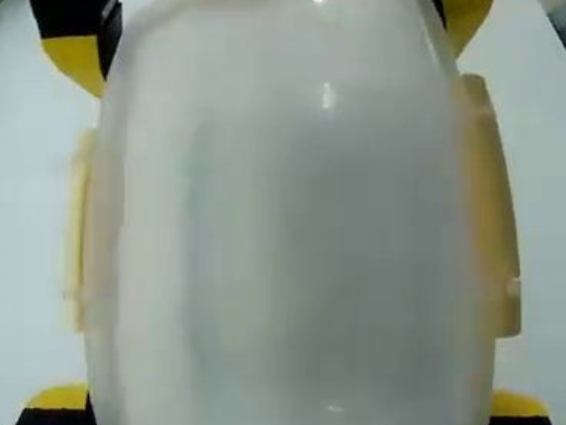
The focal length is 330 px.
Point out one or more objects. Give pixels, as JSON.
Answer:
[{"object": "container", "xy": [288, 242]}]

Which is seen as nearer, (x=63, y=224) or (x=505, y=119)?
(x=505, y=119)

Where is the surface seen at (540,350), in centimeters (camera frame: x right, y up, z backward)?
(12.1, -6.2, -10.7)

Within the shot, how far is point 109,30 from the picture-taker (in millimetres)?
81

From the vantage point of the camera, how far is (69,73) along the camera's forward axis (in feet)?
0.278

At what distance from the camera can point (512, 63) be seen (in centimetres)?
13.7

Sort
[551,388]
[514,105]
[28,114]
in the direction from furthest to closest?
[28,114], [514,105], [551,388]

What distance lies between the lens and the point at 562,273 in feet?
0.367

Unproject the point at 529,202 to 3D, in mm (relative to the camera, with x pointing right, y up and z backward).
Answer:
(117, 7, -123)

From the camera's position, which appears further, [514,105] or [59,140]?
[59,140]

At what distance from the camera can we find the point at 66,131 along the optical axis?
191 millimetres

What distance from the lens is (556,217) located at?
0.386 ft

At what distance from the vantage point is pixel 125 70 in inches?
3.53

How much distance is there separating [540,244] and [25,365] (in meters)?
0.332

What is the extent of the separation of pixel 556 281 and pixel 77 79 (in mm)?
216

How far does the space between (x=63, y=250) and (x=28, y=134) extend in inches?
4.81

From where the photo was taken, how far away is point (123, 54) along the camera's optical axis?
91mm

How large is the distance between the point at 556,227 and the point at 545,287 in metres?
0.030
